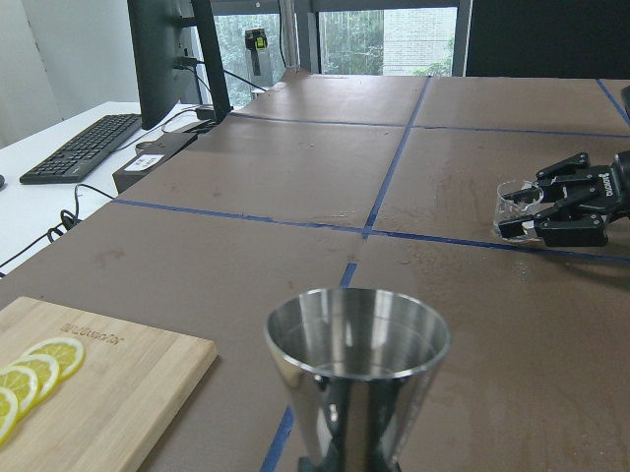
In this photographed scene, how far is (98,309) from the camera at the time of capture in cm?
48.5

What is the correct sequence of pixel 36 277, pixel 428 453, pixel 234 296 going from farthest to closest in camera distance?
pixel 36 277 → pixel 234 296 → pixel 428 453

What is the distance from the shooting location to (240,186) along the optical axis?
2.359 ft

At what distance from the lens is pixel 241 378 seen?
0.396 meters

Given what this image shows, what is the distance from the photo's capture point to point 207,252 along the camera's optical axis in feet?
1.853

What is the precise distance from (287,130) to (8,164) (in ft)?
2.409

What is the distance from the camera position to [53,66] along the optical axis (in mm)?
1947

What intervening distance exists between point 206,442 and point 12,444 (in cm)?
14.0

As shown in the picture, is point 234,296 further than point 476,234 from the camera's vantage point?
No

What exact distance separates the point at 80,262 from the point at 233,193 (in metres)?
0.236

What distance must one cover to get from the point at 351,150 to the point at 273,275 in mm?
373

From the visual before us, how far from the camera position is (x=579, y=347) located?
403mm

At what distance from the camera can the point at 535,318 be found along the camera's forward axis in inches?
17.18

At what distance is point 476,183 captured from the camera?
67.8 cm

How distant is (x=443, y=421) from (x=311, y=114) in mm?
785

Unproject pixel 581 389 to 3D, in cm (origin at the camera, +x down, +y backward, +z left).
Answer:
(12.1, -36.5, -21.3)

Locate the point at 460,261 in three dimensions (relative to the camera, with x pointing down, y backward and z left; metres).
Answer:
(0.026, -0.521, -0.164)

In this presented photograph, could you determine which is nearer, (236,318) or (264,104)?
(236,318)

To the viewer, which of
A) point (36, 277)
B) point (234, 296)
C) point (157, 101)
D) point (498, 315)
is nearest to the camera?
point (498, 315)

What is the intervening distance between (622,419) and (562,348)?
0.243 feet

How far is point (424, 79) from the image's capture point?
3.968ft

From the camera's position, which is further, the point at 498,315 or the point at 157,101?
the point at 157,101

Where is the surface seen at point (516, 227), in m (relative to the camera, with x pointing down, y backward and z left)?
(-0.013, -0.524, -0.230)
